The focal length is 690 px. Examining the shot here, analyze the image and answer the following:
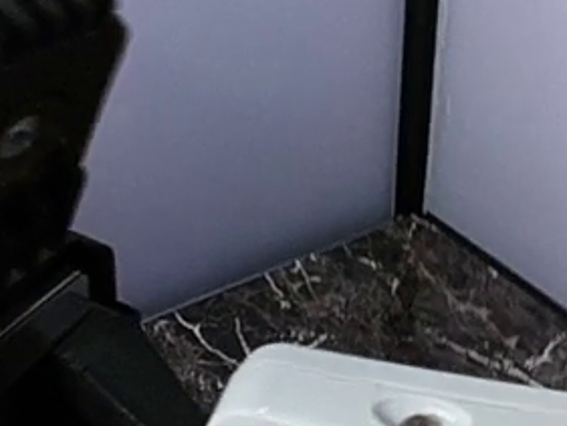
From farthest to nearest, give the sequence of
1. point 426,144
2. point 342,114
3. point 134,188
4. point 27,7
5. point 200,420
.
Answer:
point 426,144 > point 342,114 > point 134,188 > point 200,420 > point 27,7

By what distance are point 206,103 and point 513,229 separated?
38.8cm

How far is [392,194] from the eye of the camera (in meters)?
0.944

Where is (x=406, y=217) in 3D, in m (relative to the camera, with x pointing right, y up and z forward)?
(0.162, -0.005, 0.901)

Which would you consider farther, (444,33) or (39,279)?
(444,33)

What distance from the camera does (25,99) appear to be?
0.278 feet

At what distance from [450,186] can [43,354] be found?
79.8cm

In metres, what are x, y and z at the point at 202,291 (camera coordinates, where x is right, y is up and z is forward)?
(-0.098, -0.094, 0.830)

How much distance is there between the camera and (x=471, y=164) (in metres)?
0.834

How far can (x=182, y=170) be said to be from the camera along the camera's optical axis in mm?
748

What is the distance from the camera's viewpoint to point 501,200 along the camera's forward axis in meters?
0.805

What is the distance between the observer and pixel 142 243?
2.484 ft

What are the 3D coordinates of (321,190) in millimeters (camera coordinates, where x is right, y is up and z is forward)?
(48, 28, 870)

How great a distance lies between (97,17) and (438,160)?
0.833 meters

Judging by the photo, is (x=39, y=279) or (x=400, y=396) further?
(x=39, y=279)

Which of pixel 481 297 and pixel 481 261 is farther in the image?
pixel 481 261

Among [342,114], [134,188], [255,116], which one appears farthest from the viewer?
[342,114]

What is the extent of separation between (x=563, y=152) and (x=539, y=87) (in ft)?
0.245

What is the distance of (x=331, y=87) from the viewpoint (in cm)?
81.1

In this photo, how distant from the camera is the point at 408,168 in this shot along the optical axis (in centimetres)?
92.0

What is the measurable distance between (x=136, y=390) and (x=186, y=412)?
0.036ft

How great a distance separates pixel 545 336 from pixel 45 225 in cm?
68.3

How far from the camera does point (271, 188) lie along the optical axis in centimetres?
82.5
